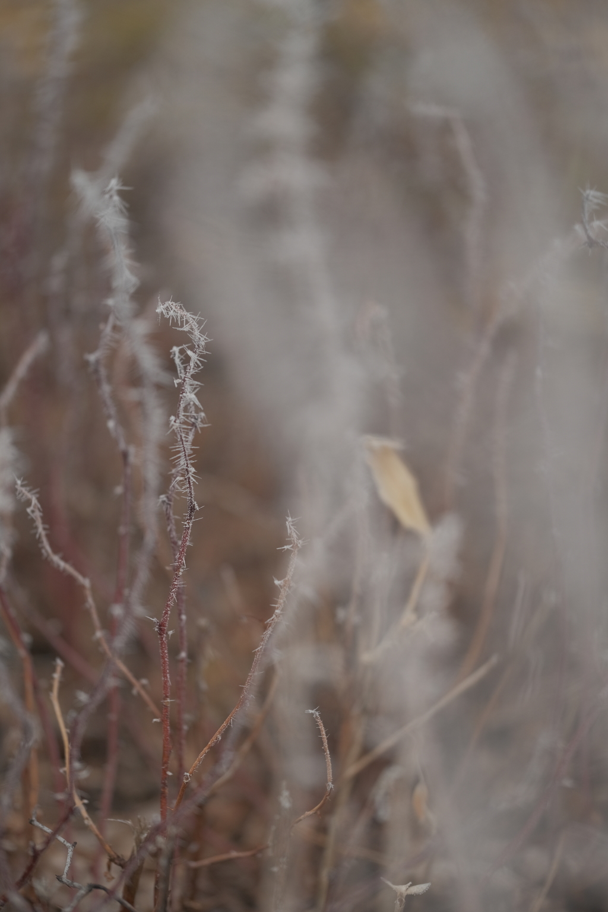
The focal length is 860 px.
Q: How far is the thin branch fork at 255,659 from the tan colored leaf at 396,484? [meters] Tell me briefly.
A: Roughly 0.108 m.
Q: Any idea how wide the tan colored leaf at 396,484 is? [meters] Answer in a sentence.
A: It measures about 0.014 m.
Q: Can you tell how far the tan colored leaf at 396,484 is from the camera? [meters] Tell me briefly.
A: Roughly 0.312 m from the viewpoint.
Q: Pick the larger object: the tan colored leaf at 396,484 or the thin branch fork at 255,659. Tell me briefly.
A: The thin branch fork.
